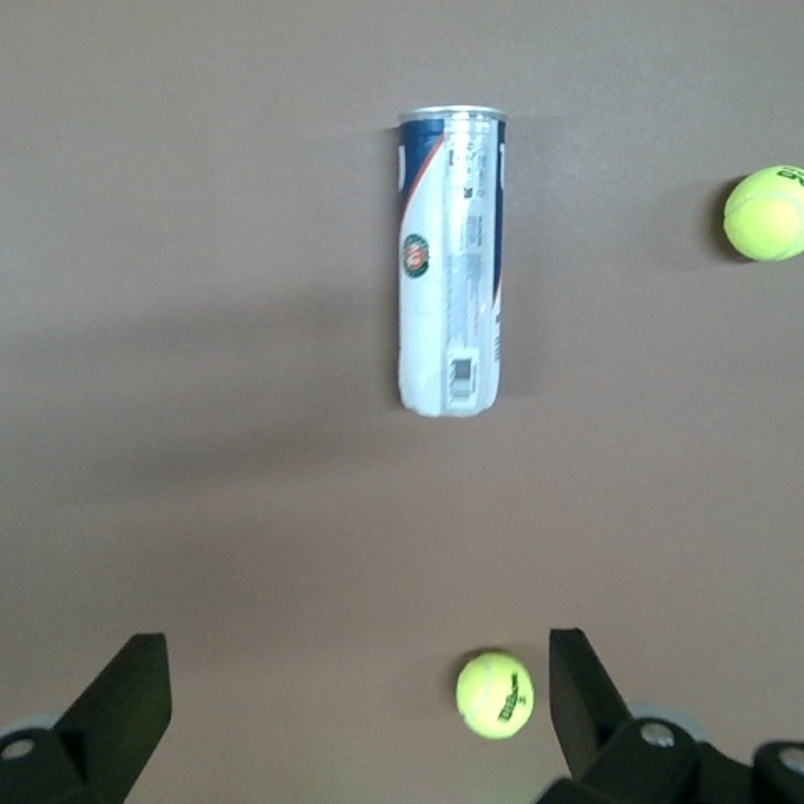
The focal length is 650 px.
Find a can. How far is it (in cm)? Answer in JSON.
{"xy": [453, 149], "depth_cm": 42.0}
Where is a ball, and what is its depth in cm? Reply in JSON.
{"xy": [776, 213], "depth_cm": 44.3}
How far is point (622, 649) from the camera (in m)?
0.60
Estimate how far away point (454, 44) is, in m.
0.46
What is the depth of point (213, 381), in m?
0.53
